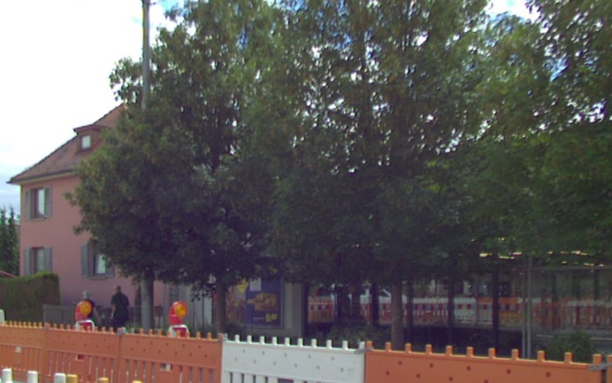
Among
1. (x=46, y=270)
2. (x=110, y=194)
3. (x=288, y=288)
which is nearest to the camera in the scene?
(x=110, y=194)

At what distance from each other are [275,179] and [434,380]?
1163 cm

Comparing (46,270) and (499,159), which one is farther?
(46,270)

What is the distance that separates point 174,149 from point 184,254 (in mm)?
2614

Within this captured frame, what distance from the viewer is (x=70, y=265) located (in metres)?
34.4

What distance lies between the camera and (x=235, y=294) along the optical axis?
27509 millimetres

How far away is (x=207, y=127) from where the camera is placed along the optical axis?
68.1 feet

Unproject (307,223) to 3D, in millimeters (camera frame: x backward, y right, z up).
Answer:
(-16523, 5, -685)

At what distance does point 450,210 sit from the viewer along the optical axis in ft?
47.7

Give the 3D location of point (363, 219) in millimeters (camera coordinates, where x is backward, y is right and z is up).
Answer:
(-15357, 1109, -552)

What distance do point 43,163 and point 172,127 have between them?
2013cm

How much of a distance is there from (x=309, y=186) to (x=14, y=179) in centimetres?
2602

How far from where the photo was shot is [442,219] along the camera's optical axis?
1484cm

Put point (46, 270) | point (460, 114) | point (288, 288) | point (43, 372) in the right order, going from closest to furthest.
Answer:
point (43, 372) < point (460, 114) < point (288, 288) < point (46, 270)

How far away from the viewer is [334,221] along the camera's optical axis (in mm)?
17435

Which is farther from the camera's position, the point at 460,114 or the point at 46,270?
the point at 46,270

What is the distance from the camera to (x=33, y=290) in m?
30.2

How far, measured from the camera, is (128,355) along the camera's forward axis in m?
9.78

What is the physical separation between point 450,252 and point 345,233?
3.43m

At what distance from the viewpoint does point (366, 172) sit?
1515cm

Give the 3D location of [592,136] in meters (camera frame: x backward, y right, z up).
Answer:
(-13.53, 4.77, 0.86)

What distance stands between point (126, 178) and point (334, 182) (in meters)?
7.13

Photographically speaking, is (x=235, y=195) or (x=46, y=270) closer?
(x=235, y=195)
